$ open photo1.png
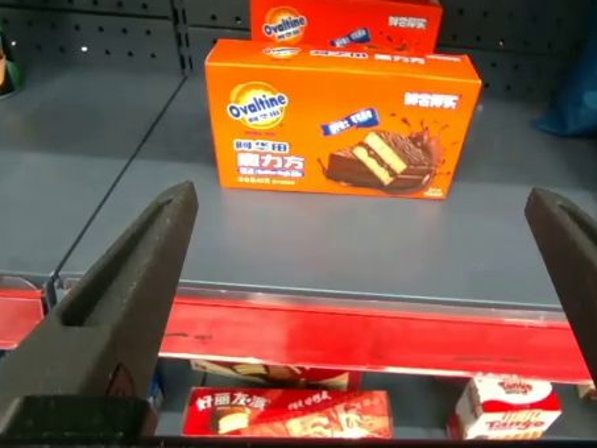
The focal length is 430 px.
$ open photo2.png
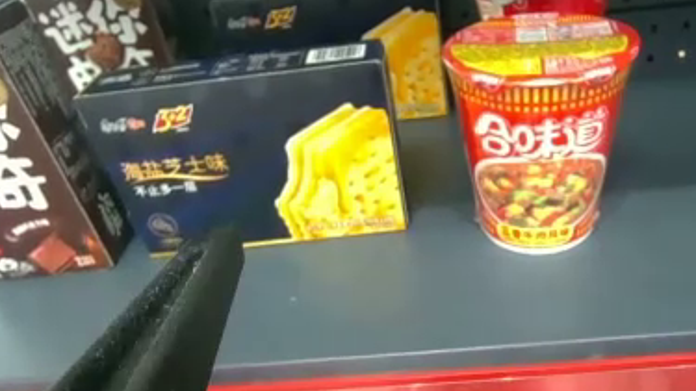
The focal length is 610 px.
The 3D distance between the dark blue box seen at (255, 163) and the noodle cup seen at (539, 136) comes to 14.9 cm.
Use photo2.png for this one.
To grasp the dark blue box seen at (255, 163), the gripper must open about 10.0 cm.
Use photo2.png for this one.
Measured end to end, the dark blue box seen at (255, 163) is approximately 15.7 cm.
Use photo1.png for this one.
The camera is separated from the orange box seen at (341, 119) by 29.9 cm.
